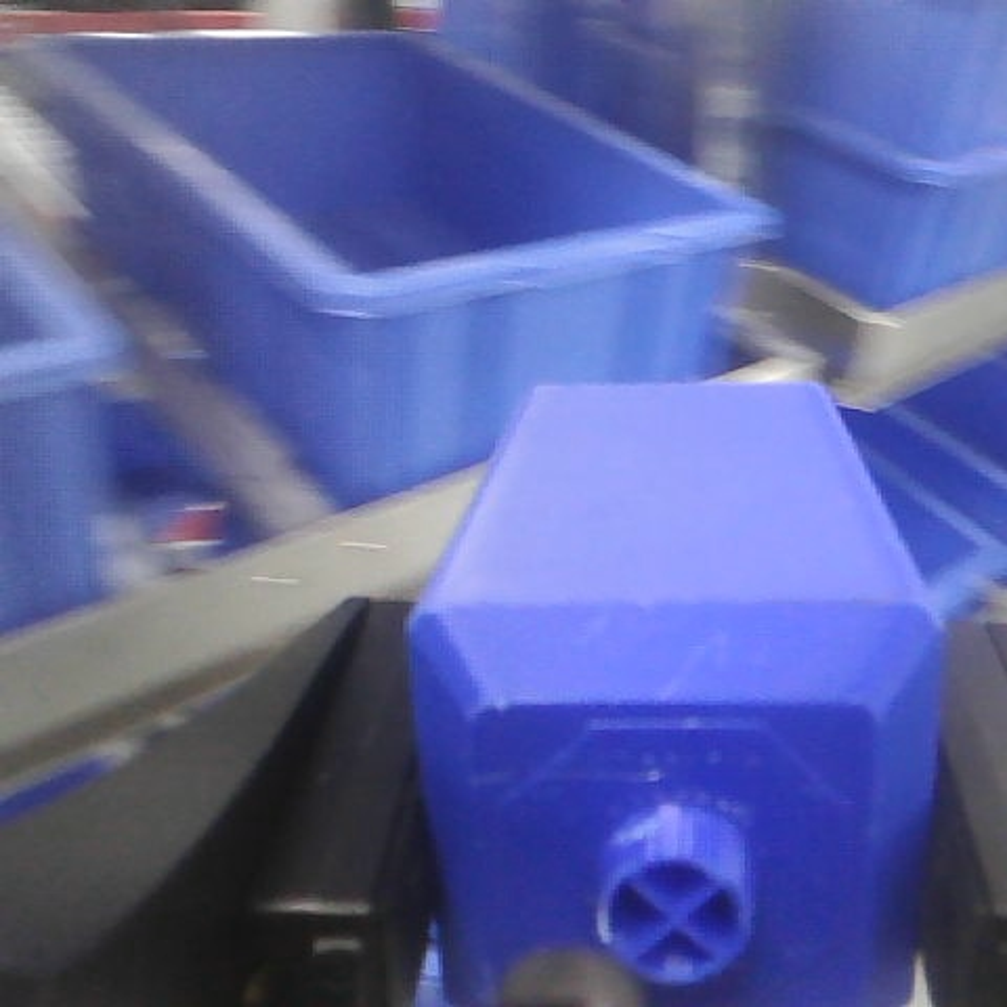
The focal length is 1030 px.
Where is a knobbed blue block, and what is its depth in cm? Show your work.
Position in the image: (672, 548)
Edges: (412, 694), (938, 694)
Size in pixels = 938 − 412 = 526 px
Physical size ≈ 4.4 cm
Depth = focal length × physical size / size in pixels = 1030 × 4.4 / 526 = 8.6 cm
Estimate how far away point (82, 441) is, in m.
0.52
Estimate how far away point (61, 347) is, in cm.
48.7
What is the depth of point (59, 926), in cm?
6.3
